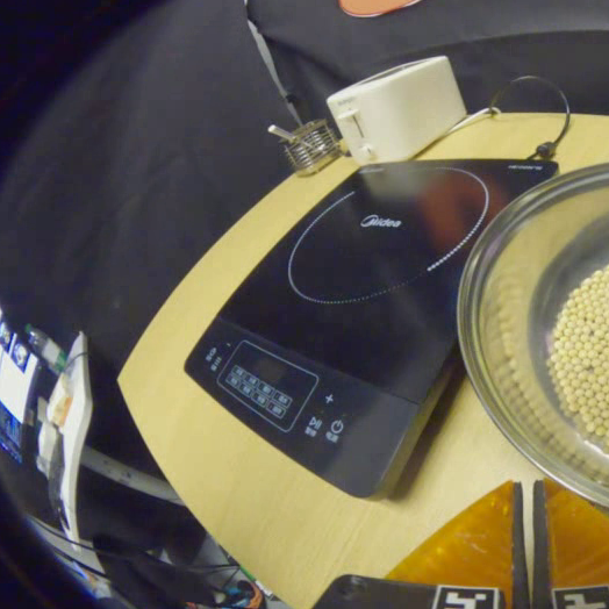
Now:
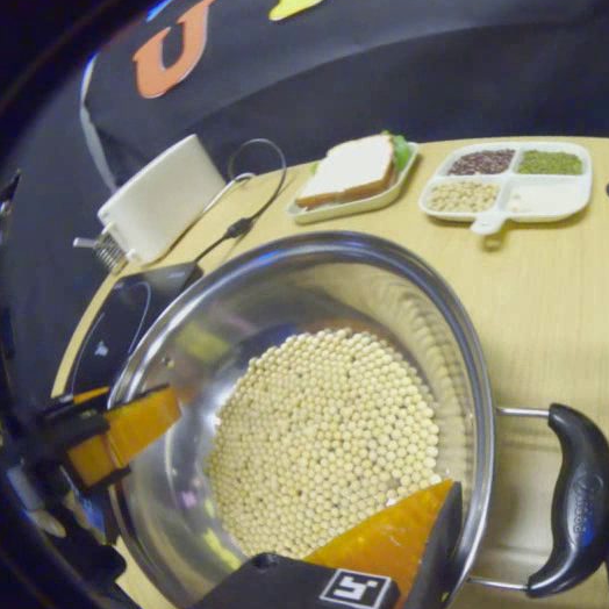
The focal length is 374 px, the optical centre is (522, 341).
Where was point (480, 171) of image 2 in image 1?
out of view
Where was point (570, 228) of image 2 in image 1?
out of view
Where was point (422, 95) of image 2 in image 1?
out of view
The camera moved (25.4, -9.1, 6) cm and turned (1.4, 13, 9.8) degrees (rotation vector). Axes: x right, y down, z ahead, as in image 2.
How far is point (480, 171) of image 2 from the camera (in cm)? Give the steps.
In image 1: out of view, so can't triangulate
Depth ≈ 35.5 cm
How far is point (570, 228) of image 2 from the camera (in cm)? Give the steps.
In image 1: out of view, so can't triangulate
Depth ≈ 30.4 cm
